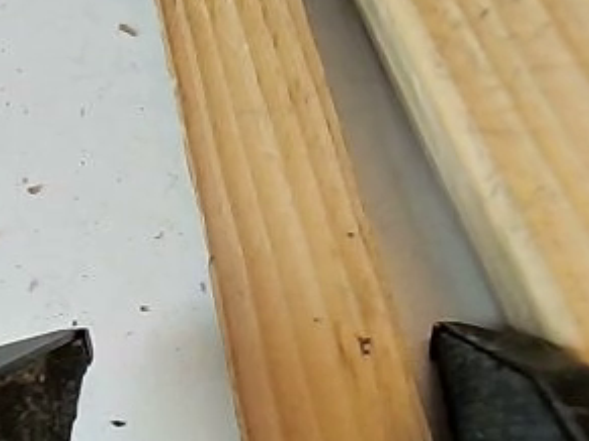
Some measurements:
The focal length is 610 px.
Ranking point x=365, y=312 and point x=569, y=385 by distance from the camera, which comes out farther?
point x=365, y=312
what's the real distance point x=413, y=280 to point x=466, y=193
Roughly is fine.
17 mm
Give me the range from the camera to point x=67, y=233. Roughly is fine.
117 mm
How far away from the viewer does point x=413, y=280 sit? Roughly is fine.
109 mm
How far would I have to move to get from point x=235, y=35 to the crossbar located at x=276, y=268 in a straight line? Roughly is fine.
47 mm
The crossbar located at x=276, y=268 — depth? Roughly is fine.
103 mm
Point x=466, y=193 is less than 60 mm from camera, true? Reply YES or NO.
NO
